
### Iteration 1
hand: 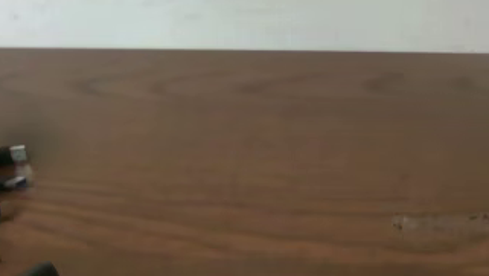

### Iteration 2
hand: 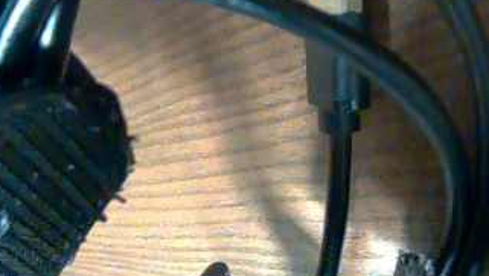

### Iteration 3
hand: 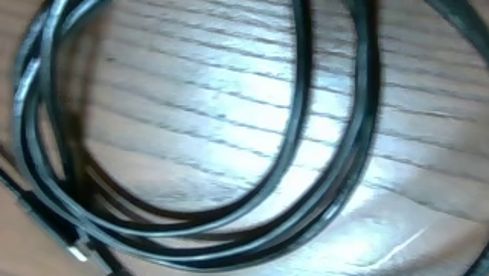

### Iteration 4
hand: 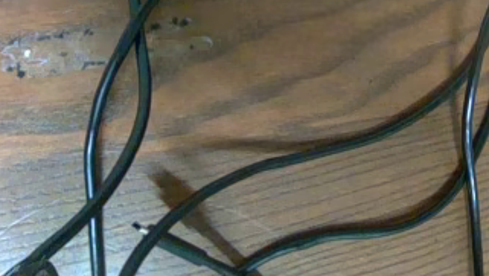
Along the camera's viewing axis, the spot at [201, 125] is 21.4 cm out.
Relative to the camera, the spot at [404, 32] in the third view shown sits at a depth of 12.7 cm.
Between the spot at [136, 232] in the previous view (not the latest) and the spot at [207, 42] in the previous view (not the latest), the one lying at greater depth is the spot at [136, 232] in the previous view (not the latest).
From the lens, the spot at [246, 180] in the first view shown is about 39.8 cm away.
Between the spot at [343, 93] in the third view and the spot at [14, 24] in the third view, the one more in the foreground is the spot at [343, 93] in the third view.
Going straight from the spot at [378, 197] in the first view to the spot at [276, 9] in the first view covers 30.2 cm.
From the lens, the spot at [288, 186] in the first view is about 38.6 cm away.
